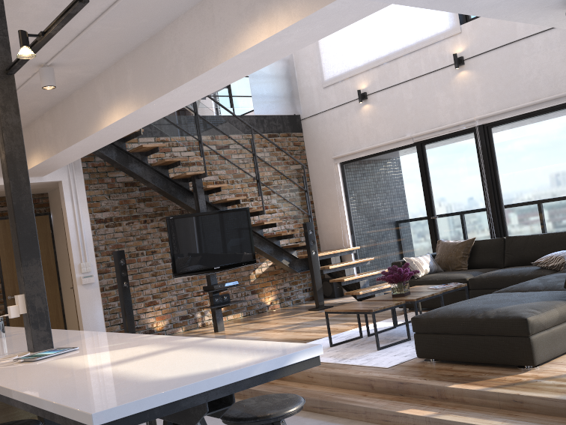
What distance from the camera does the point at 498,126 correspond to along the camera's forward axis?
311 inches

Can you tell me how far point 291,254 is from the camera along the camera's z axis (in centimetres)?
958

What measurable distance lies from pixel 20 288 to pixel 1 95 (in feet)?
3.21

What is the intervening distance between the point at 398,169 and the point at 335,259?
1.61 meters

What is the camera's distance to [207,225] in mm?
8313

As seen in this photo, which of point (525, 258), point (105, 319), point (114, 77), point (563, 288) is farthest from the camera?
point (105, 319)

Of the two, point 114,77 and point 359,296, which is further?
point 359,296

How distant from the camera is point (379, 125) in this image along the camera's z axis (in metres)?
9.34

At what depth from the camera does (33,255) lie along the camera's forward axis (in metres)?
3.40

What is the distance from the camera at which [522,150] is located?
25.2ft

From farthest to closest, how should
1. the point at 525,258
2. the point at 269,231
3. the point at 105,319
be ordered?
the point at 269,231
the point at 105,319
the point at 525,258

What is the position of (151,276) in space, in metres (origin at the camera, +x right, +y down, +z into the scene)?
(-1.73, 0.84, 8.82)

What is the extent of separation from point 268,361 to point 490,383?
2376mm

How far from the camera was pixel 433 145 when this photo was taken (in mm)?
8714

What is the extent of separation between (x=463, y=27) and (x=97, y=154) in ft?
15.5

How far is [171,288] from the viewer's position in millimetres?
8967

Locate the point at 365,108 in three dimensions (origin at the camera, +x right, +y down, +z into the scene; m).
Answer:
(1.19, -1.50, 9.51)

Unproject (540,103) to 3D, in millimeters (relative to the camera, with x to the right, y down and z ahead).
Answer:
(2890, -1225, 7341)

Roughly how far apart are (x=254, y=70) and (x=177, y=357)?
250 cm

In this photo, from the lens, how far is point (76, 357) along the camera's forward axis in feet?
9.66

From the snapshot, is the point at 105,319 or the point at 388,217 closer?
the point at 105,319

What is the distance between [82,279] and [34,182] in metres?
1.29

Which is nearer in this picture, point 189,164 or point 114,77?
point 114,77
